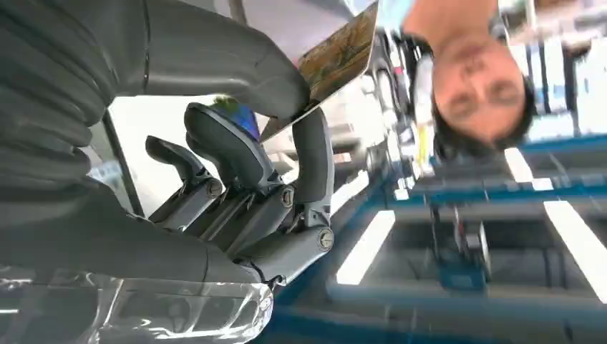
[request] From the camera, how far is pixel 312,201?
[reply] About 127mm from the camera.
